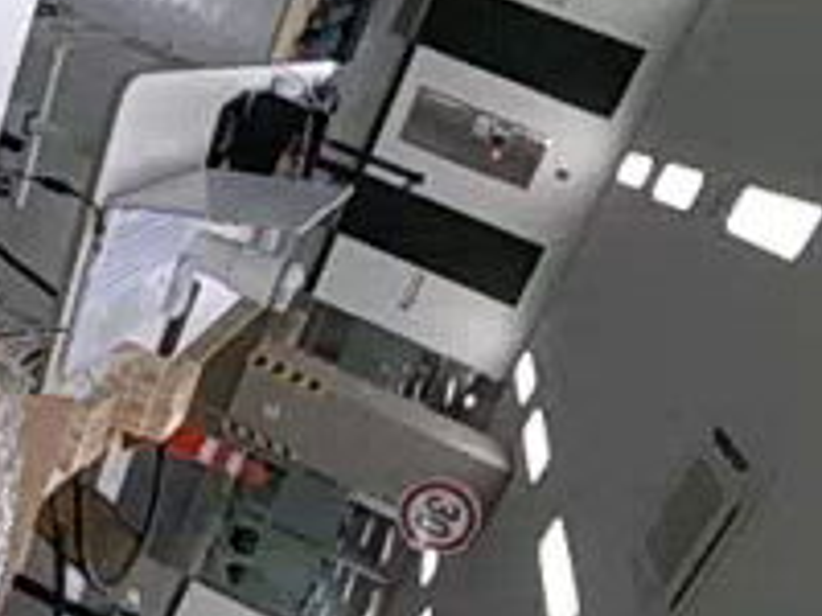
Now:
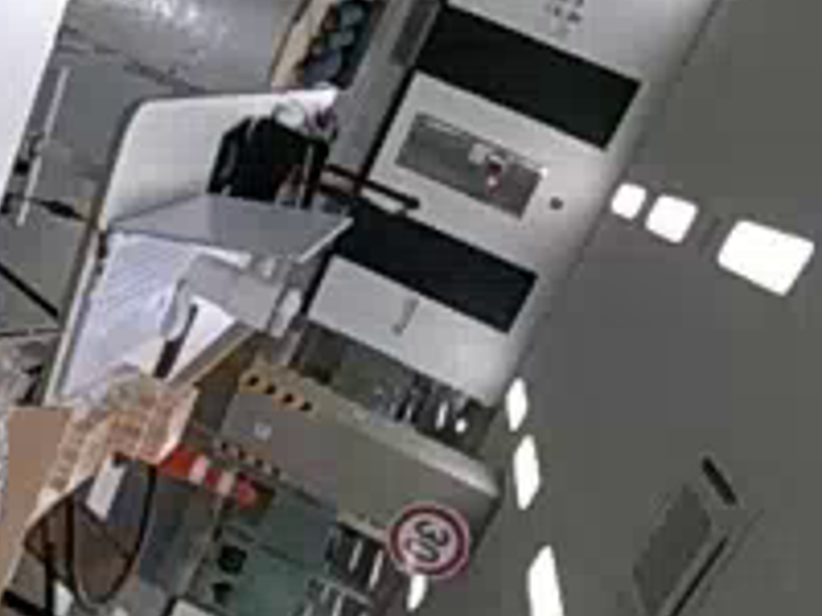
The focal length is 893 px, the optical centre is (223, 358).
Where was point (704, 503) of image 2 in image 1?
[717, 472]
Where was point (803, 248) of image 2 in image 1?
[812, 213]
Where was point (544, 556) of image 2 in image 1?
[555, 528]
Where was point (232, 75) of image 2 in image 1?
[230, 51]
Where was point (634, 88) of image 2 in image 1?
[639, 56]
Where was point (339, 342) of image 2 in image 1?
[345, 320]
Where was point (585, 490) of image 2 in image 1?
[596, 463]
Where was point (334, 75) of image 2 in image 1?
[334, 50]
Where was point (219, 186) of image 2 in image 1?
[218, 160]
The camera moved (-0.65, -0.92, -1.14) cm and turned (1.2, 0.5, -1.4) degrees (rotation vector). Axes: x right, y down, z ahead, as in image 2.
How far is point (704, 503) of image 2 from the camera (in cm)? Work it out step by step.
Match in image 1: (717, 472)
Lens distortion: small
Corrected for the turn = (717, 472) rotated by (-1.2, -0.5, 1.4) degrees = (705, 502)
Shift in x = 705 − 704 = 1 px, too small to triangulate
Estimated depth ≈ 403.0 cm
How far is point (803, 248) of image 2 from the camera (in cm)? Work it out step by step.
Match in image 1: (812, 213)
Lens distortion: small
Corrected for the turn = (812, 213) rotated by (-1.2, -0.5, 1.4) degrees = (802, 247)
Shift in x = 802 − 803 = -1 px, too small to triangulate
Estimated depth ≈ 436.6 cm
